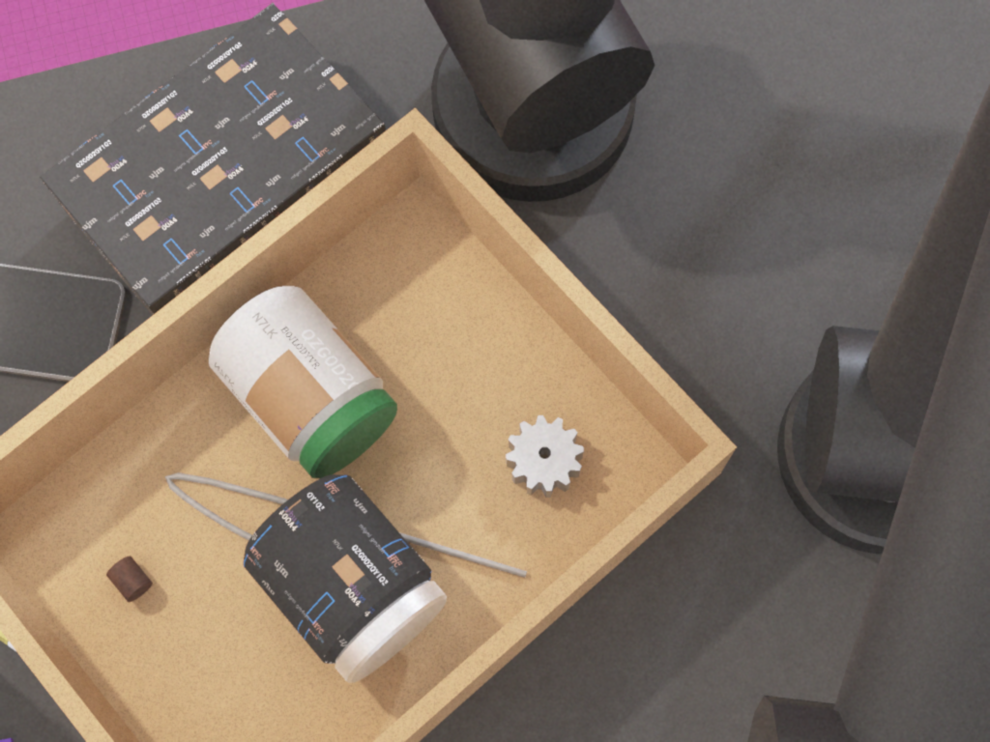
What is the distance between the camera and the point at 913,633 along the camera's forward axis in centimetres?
53.1

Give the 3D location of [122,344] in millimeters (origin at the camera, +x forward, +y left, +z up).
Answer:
(933, 231, 16)

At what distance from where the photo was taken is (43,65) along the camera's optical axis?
189.0 cm

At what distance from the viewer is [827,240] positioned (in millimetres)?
1026

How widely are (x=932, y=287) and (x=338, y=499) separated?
0.363 meters

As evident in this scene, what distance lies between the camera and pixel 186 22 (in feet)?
6.248

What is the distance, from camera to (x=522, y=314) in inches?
39.81

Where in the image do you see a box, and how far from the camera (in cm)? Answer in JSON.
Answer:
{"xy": [212, 156], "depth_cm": 97.8}

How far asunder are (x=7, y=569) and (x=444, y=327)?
32.3 centimetres

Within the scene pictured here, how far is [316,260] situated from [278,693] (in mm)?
289

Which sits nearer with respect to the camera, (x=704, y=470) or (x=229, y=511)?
(x=704, y=470)

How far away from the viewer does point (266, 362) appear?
3.037ft

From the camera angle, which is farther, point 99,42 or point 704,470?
point 99,42

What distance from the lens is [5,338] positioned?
3.299 feet

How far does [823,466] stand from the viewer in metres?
0.872

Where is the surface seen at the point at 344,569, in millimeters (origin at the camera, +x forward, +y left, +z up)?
(875, 87, -115)

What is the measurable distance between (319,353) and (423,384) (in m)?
0.095

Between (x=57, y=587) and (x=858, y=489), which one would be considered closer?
(x=858, y=489)

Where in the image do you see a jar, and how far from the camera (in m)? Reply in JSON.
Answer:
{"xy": [343, 576], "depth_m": 0.874}
